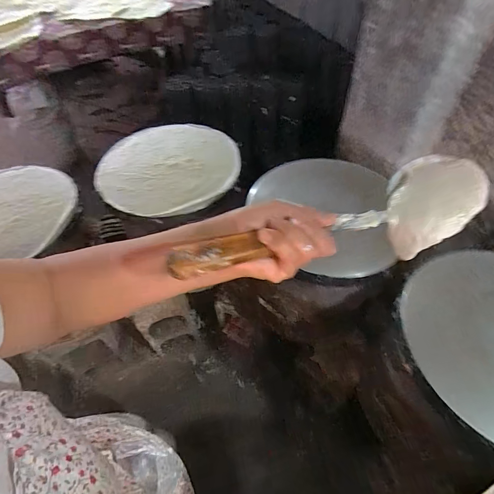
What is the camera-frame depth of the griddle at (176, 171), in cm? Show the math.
Opposite edges: (93, 182), (241, 161)
Actual size across the line of sight ≈ 41.3 cm
Size in the image = √((241 - 93)² + (182 - 161)²) = 149 px
Focal length ≈ 320 px
Distance from the camera = focal length · actual size / size in the image = 320 · 41.3 / 149 = 88.7 cm
